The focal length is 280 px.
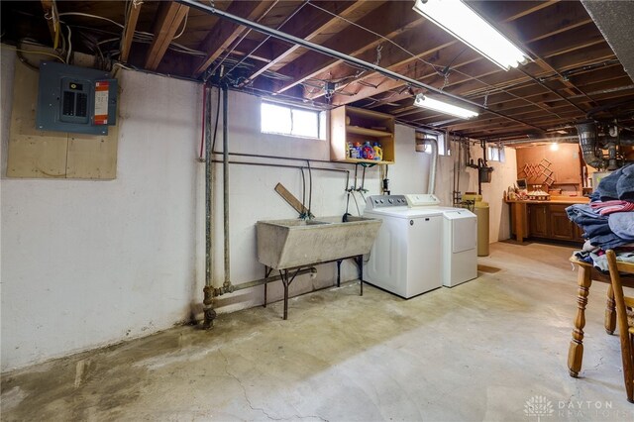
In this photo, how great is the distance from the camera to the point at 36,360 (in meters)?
2.02

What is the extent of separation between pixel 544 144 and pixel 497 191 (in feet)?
5.13

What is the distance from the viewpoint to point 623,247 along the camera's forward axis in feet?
5.36

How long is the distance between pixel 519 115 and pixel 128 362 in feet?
17.8

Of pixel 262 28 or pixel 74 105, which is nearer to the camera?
pixel 262 28

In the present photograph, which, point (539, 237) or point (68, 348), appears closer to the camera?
point (68, 348)

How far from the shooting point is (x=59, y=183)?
81.6 inches

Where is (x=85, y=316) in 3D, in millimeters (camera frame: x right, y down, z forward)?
(-1789, 816, 2176)

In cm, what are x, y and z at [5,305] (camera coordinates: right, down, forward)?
(-213, 65, 193)

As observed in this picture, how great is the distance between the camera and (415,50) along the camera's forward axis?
7.20 ft

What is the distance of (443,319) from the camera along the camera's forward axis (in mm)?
2691

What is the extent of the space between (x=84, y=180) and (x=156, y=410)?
1.71 m

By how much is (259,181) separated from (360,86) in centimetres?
149

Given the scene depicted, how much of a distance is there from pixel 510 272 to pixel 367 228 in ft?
8.72

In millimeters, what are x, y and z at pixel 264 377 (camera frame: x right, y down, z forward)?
(-352, 1108, 1868)

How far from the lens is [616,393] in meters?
1.68

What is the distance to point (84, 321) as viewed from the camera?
7.13 feet

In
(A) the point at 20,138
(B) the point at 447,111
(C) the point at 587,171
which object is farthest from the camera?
(C) the point at 587,171

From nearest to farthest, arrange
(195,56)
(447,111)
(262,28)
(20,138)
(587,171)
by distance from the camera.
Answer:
(262,28), (20,138), (195,56), (447,111), (587,171)

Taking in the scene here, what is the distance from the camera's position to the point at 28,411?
1.58 meters

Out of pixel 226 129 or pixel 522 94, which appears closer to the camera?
pixel 226 129

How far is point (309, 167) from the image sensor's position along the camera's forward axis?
3.34 meters

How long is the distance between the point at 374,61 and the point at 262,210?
178cm
